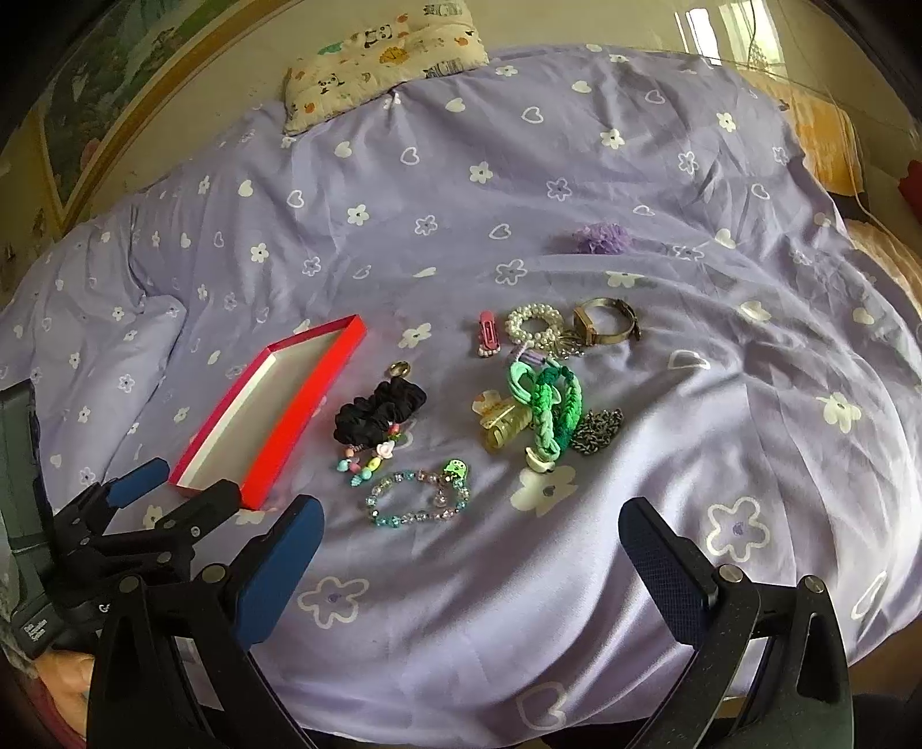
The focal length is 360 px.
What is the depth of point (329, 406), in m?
0.36
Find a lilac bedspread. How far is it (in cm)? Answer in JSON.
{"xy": [766, 393], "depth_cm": 18.6}
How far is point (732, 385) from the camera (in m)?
0.20
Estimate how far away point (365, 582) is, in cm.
18.5
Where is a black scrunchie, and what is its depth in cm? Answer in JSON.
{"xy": [363, 422], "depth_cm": 29.3}
